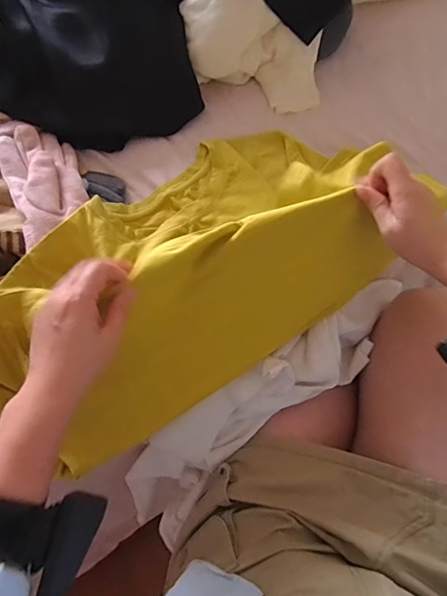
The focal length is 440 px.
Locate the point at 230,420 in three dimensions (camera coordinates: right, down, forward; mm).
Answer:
(9, 147, 528)

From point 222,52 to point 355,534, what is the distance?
0.59 m

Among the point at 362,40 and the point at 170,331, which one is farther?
the point at 362,40

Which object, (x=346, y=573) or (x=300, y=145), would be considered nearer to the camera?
(x=346, y=573)

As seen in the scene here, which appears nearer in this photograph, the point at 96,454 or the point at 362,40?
the point at 96,454

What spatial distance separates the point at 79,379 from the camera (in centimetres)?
34.3

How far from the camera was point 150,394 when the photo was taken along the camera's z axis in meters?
0.47

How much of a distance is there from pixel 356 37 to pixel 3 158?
532 millimetres

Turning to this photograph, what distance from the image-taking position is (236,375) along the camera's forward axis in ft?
1.66

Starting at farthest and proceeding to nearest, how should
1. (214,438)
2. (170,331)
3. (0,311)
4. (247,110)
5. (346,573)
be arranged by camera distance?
1. (247,110)
2. (214,438)
3. (170,331)
4. (0,311)
5. (346,573)

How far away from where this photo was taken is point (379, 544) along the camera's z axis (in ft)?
1.38

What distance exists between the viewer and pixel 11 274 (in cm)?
46.2

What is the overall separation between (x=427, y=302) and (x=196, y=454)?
1.083 feet

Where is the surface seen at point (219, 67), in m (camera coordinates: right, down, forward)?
(-0.005, -0.313, 0.597)

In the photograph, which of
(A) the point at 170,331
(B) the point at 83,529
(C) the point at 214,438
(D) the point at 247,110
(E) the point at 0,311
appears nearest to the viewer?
(B) the point at 83,529

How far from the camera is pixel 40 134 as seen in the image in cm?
57.2

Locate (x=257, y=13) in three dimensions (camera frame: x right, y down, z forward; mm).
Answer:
(44, -363, 558)

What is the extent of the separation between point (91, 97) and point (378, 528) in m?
0.60

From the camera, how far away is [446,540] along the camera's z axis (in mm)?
428

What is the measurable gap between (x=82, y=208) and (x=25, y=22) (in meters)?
0.28

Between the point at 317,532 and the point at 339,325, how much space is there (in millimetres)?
222

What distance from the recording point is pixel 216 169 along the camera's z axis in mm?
569

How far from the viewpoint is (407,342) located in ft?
1.68
